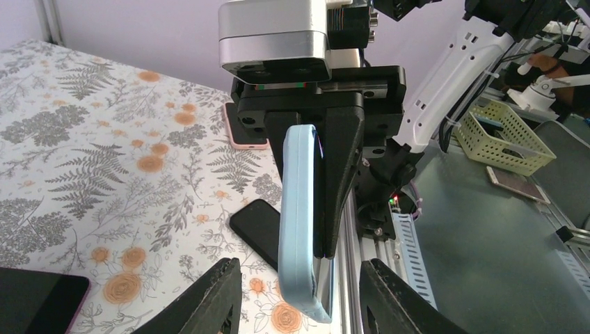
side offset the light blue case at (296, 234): 2 millimeters left
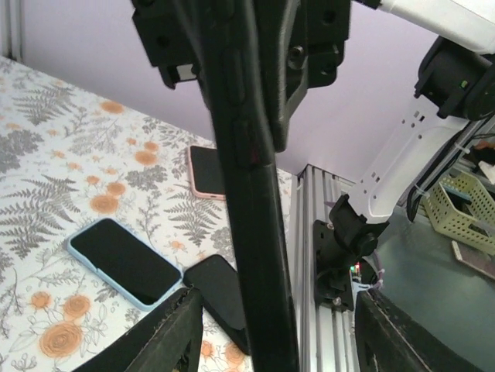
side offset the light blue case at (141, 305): 174 millimeters left
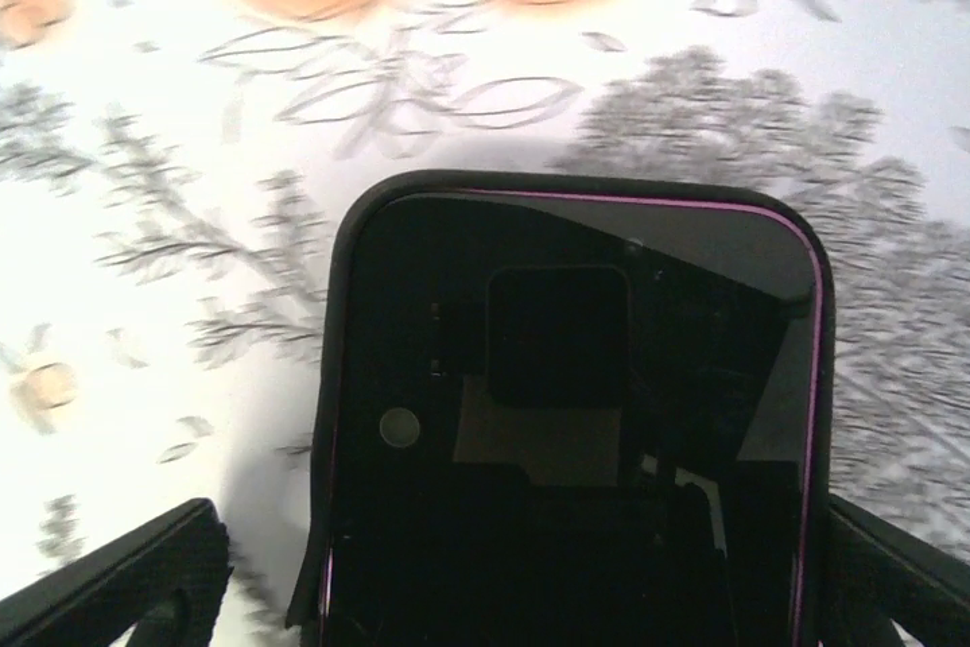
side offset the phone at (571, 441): 8 millimeters right
